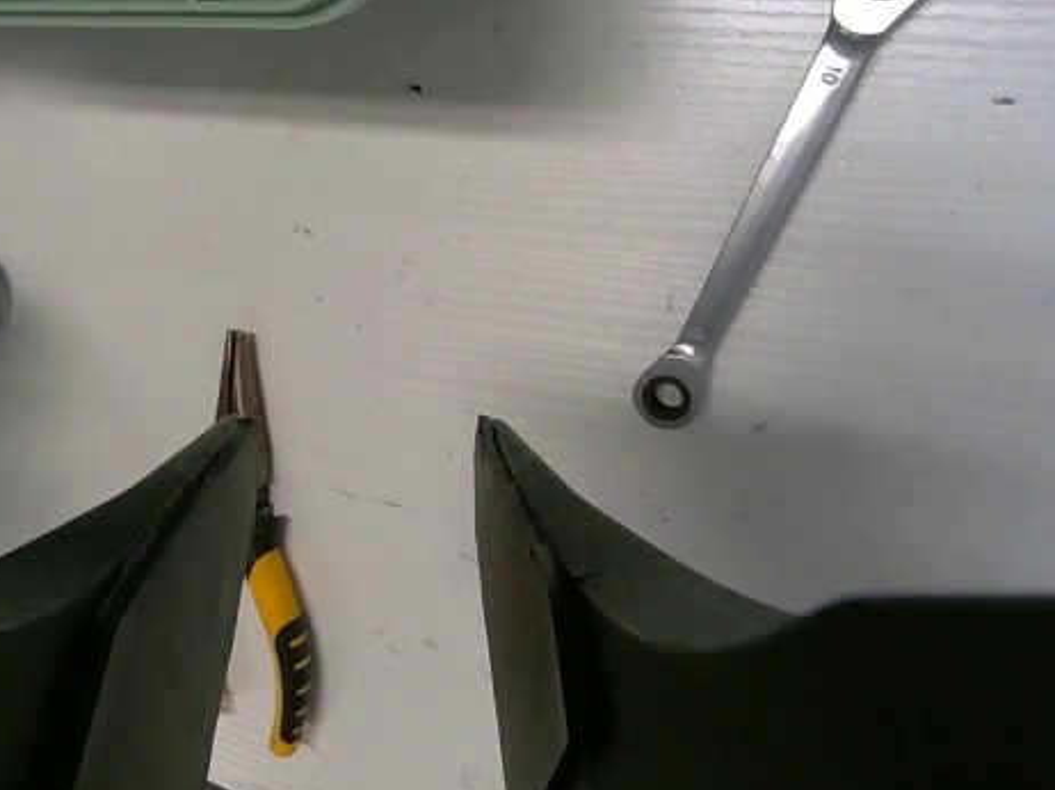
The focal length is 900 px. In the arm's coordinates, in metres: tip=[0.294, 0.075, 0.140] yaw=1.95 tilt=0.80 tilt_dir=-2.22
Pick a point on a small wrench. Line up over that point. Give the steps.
Small wrench: pixel (871, 10)
Spot straight below the gripper: (588, 309)
Error right in the picture ≈ 0.066 m
Error up in the picture ≈ 0.078 m
Picture right, in the arm's axes = (cos(yaw), sin(yaw)) = (cos(1.95), sin(1.95)) = (-0.370, 0.929)
Picture up, in the arm's axes = (-sin(yaw), cos(yaw)) = (-0.929, -0.370)
Move = error right × picture right + error up × picture up = 0.066 × (-0.370, 0.929) + 0.078 × (-0.929, -0.370) = (-0.097, 0.032) m
Goal = tip + move = (0.294, 0.075) + (-0.097, 0.032) = (0.197, 0.107) m
Length of the move = √((-0.097)² + 0.032²) = 0.102 m
Already lined up (within 0.02 m)? 0.102 ≥ 0.02, so no
